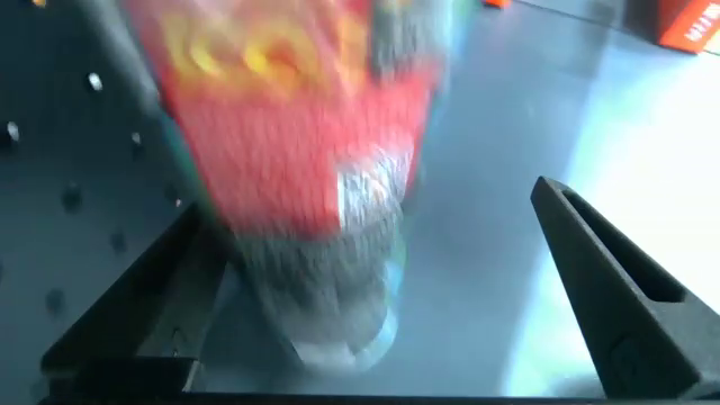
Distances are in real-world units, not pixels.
What's the length of the vector from the point at x=233, y=348 to the point at x=410, y=314? Tell me briefly.
About 99 millimetres apart.
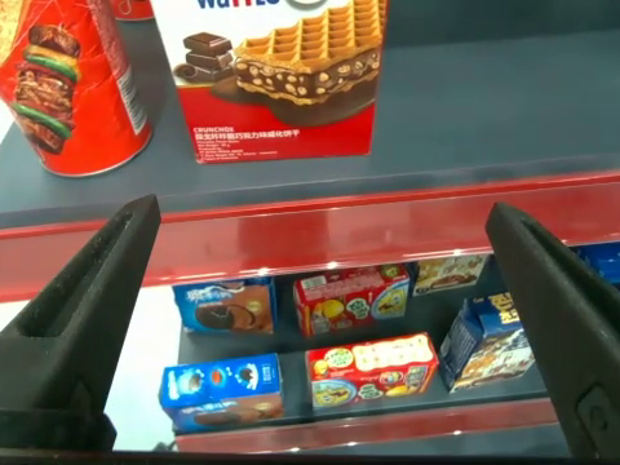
What's the length of the vector from the point at x=609, y=308 to the point at x=93, y=160? Tell me briefly.
About 222 millimetres apart.
